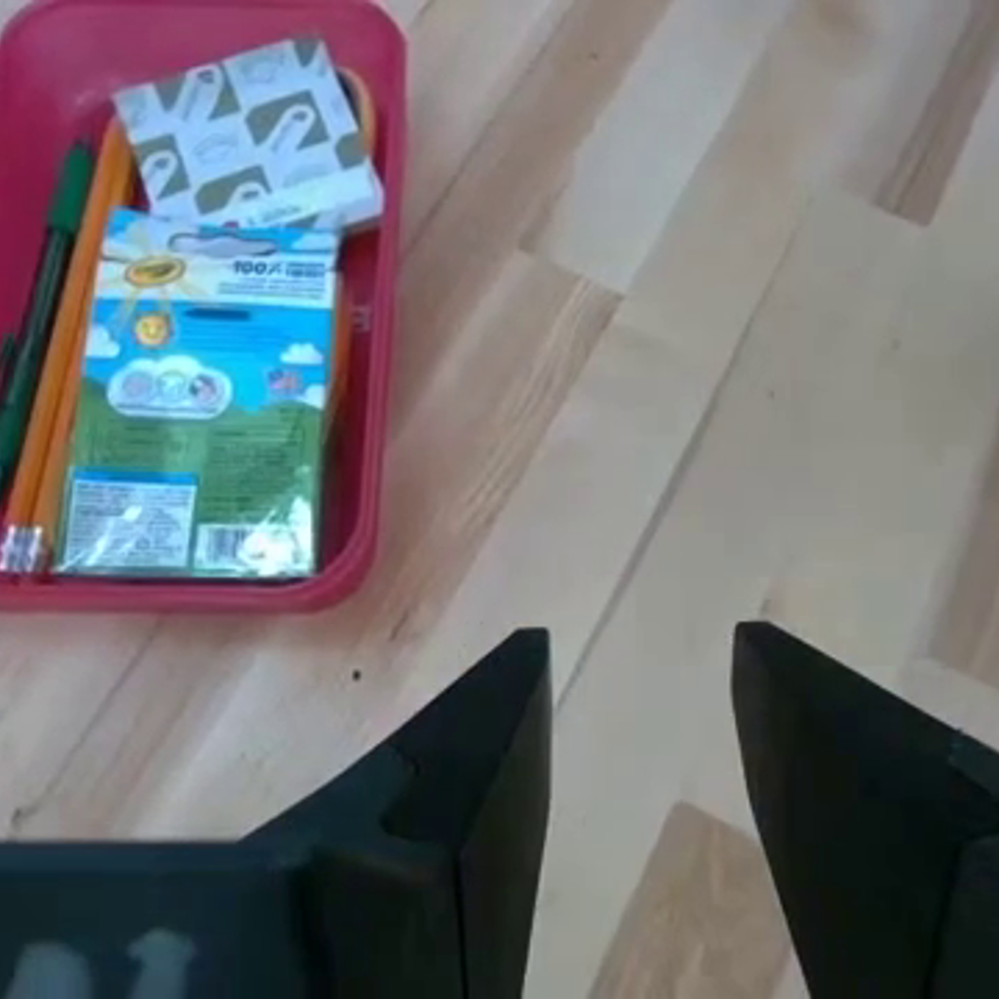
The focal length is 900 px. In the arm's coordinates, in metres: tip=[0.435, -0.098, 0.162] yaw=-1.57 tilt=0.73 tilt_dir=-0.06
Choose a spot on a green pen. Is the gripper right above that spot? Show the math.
Green pen: pixel (6, 425)
Where the gripper would land: (559, 784)
Gap right in the picture: about -0.175 m
Gap up in the picture: about 0.105 m
Picture right, in the arm's axes = (cos(yaw), sin(yaw)) = (cos(-1.57), sin(-1.57)) = (0.001, -1.000)
Picture up, in the arm's axes = (-sin(yaw), cos(yaw)) = (1.000, 0.001)
Move = gap right * picture right + gap up * picture up = -0.175 * (0.001, -1.000) + 0.105 * (1.000, 0.001) = (0.105, 0.175) m
Target = tip + move = (0.435, -0.098) + (0.105, 0.175) = (0.540, 0.077) m
Length of the move = sqrt(0.105^2 + 0.175^2) = 0.204 m
Lined up (within 0.02 m)? 0.204 >= 0.02, so no
